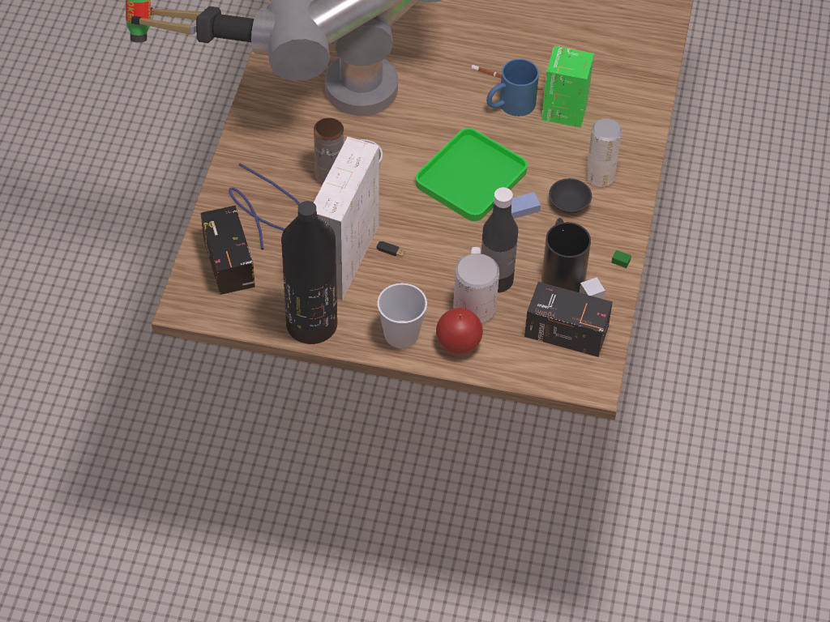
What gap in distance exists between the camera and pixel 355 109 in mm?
3674

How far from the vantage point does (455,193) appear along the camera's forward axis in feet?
11.748

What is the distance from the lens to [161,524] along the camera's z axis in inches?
156.90

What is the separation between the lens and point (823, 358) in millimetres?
4256

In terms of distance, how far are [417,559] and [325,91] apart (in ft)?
3.111

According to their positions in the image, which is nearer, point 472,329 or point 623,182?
point 472,329

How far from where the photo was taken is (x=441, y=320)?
334.2cm

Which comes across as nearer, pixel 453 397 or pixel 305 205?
pixel 305 205

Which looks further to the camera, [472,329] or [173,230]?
[173,230]

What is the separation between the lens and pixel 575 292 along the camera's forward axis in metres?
3.364

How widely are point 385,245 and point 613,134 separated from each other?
445mm

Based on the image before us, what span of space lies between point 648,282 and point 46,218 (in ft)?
4.408

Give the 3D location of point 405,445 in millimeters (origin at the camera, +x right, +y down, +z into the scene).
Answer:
(-19, 277, 4107)

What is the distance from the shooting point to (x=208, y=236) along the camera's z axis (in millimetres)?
3426

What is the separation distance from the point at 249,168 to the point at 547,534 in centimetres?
98.2

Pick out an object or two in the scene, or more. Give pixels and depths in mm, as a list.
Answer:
- plug [390,249]: 3493 mm
- tray [470,173]: 3609 mm

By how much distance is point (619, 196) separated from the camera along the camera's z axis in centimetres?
358.7

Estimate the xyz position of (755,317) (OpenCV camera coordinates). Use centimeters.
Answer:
(73.7, 1.3, 431.8)
